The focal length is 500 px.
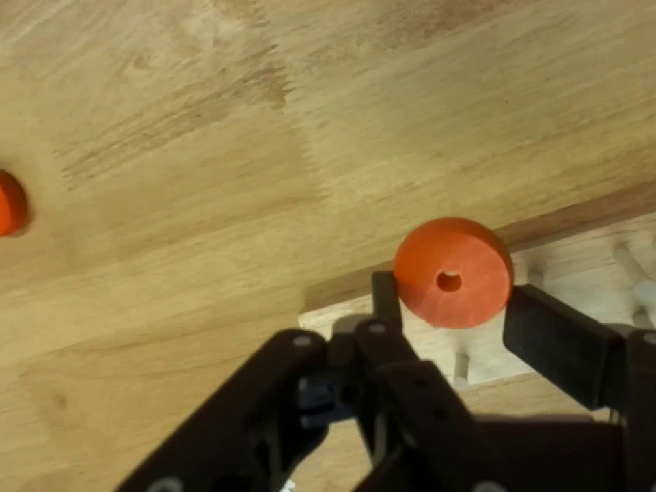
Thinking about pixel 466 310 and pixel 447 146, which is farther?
pixel 447 146

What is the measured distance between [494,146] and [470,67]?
0.033 m

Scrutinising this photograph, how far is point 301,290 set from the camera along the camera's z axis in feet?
0.812

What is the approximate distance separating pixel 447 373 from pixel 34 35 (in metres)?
0.254

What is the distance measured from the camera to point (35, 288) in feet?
0.981

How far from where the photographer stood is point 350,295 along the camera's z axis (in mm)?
240

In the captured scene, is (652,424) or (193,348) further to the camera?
(193,348)

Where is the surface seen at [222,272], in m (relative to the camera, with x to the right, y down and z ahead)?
(-0.053, 0.013, 0.258)

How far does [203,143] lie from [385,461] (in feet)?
0.624

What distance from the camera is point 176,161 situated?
0.249 metres

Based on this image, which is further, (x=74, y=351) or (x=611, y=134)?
(x=74, y=351)

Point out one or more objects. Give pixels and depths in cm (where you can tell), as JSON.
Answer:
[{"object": "wooden board", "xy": [572, 273], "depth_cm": 19.4}, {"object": "orange ring", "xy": [473, 290]}]

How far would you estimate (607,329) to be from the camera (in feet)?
0.396

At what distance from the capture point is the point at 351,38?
208 millimetres

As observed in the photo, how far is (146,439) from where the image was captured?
0.307 metres

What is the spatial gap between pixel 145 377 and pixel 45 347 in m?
0.067

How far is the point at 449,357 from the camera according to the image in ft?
0.724

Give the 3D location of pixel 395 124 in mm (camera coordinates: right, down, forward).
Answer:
(29, -52, 211)
